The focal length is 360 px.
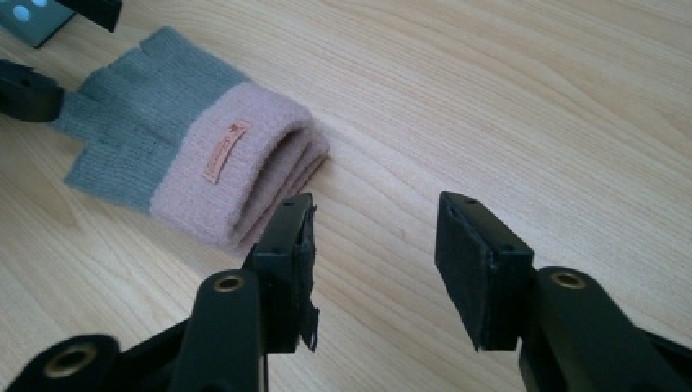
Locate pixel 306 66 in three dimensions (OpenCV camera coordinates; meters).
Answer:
(-0.025, -0.083, 0.227)

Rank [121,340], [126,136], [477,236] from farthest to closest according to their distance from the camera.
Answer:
1. [126,136]
2. [121,340]
3. [477,236]

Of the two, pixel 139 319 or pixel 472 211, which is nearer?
pixel 472 211

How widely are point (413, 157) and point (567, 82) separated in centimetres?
10.2

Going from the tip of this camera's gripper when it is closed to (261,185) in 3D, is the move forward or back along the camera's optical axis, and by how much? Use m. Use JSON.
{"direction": "forward", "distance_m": 0.055}

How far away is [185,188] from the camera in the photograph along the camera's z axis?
164mm

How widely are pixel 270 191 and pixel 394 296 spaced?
7.7cm

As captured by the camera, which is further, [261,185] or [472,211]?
[261,185]

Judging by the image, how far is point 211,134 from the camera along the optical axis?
0.554 ft

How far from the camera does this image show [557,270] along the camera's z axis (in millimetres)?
71

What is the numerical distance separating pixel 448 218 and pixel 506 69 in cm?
15.9

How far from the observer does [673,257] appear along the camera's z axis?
0.539ft

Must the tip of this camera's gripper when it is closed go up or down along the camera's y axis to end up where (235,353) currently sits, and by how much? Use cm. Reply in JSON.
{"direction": "down", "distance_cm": 1.7}

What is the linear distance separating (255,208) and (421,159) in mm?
93

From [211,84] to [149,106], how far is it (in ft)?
0.127

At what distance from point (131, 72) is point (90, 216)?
92mm

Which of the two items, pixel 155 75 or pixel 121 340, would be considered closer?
pixel 121 340

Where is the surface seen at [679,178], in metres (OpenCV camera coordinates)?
(0.168, -0.008, 0.177)

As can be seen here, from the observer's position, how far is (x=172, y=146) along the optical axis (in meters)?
0.201

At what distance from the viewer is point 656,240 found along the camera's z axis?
0.168 metres

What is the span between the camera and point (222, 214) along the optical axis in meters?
0.155

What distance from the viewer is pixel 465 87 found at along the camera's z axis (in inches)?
8.26

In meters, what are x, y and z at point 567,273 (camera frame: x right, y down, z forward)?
(0.044, 0.015, 0.069)

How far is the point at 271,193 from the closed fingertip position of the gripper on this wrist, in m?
0.073

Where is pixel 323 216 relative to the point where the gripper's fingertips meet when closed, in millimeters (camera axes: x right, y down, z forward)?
(-20, 4, 76)

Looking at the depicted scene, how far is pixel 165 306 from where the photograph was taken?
177mm

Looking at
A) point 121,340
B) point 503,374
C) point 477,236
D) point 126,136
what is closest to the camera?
point 477,236
